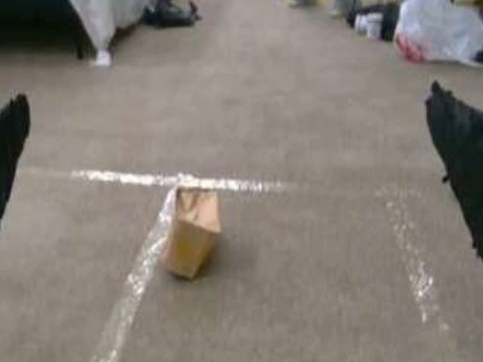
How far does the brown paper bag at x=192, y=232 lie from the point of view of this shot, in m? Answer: Maybe 0.910 meters.
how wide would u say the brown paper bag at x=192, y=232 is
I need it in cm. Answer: Just about 9.3 centimeters.
